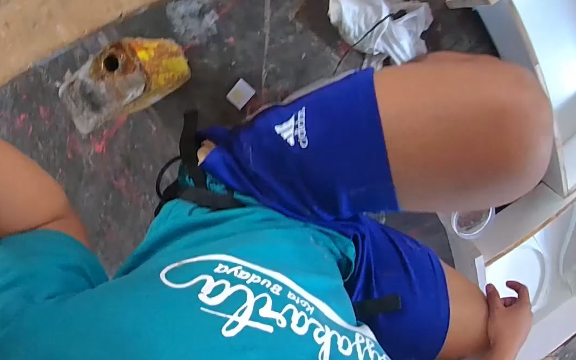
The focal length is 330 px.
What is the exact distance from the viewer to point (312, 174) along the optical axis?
34.2 cm

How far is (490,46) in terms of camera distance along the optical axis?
0.596m

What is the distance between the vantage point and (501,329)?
40.2 cm

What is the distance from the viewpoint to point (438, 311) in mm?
453

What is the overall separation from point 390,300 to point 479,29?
58.2 centimetres

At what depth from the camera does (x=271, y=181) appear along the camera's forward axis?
0.380m

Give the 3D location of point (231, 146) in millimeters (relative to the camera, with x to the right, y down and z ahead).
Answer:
(-70, -41, 411)

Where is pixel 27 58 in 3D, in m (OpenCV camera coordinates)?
(-0.322, -0.158, 0.306)

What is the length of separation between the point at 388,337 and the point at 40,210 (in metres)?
0.498

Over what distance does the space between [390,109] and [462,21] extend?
53.3cm

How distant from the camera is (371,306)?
18.70 inches

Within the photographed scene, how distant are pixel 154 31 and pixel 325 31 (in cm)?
37.2

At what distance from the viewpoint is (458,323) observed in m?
0.437

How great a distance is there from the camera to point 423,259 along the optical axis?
499mm

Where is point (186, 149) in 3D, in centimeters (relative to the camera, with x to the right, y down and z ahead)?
(-14.1, -4.3, 45.1)

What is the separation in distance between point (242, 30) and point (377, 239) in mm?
492

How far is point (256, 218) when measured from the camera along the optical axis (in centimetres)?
37.2
